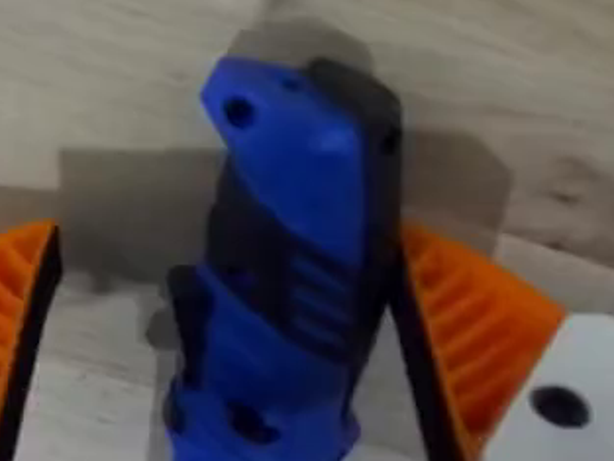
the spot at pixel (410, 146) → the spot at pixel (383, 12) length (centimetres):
3.5
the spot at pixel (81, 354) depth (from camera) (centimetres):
22.4
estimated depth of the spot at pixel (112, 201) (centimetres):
19.4
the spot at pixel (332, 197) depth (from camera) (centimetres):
18.0
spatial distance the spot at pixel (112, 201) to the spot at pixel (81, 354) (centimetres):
6.0
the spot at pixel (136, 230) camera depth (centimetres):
20.0
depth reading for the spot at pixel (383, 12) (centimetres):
17.3
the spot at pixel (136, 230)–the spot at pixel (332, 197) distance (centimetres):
5.8
